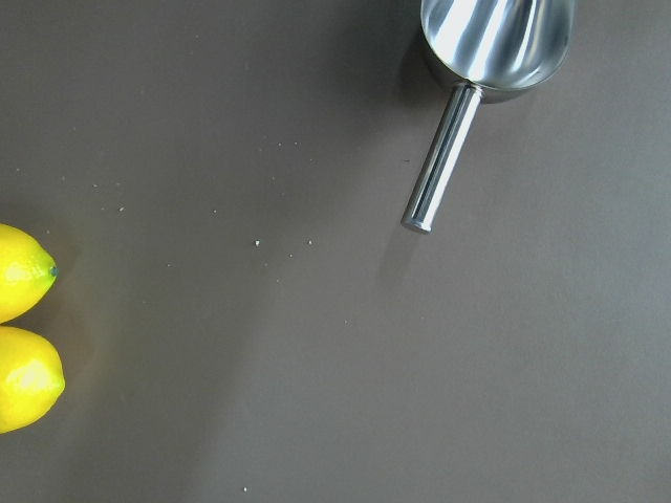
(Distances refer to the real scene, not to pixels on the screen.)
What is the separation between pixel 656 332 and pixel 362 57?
0.943ft

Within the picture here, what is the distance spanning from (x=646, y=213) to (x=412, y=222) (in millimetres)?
185

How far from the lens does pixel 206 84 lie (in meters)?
0.338

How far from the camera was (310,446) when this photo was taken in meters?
0.344

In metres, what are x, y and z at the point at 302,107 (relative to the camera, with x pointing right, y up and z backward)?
(-0.024, 0.100, -0.339)

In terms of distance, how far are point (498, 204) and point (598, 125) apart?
0.090 m

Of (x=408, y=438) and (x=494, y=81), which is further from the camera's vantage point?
(x=408, y=438)

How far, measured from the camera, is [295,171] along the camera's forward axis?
340 millimetres

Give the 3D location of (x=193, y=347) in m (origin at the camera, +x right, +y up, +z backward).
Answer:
(-0.101, -0.069, -0.342)

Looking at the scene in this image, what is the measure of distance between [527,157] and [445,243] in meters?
0.084

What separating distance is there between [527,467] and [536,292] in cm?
12.6

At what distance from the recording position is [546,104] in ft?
1.121

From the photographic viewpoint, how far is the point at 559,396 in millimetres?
346

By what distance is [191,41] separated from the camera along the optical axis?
0.337 metres

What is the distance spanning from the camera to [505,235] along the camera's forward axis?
1.126 ft

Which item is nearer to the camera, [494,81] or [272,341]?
[494,81]

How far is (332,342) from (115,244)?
16.7 cm

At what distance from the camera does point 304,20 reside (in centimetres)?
33.8

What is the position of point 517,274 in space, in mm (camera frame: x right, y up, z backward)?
(128, -17, -344)

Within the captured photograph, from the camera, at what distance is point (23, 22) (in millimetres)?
336
